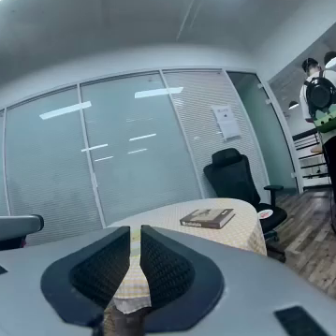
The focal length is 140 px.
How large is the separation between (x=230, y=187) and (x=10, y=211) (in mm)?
2419

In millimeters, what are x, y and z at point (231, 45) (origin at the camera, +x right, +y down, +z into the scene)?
(1377, -2321, 2199)

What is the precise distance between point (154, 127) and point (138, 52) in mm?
1192

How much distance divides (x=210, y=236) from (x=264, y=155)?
2429 millimetres

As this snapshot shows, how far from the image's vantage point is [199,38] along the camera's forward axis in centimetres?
197.5

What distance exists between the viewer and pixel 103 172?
4.315ft

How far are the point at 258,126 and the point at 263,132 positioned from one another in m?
0.144

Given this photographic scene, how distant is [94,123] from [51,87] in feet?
2.685

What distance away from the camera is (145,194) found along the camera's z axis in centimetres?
141.7

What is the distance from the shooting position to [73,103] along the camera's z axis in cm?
128.5

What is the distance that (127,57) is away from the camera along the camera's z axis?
61.09 inches

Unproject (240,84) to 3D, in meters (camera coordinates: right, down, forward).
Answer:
(1.487, -1.564, 2.461)

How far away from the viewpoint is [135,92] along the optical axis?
1.523 metres

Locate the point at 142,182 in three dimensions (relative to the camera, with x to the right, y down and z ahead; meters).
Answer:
(-0.262, 0.145, 1.420)

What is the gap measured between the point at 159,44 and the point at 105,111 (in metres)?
1.436

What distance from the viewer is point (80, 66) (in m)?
1.344

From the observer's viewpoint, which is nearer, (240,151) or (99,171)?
(99,171)

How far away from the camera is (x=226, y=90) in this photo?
1938 millimetres

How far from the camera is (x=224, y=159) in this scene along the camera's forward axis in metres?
1.523

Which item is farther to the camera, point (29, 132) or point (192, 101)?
point (192, 101)
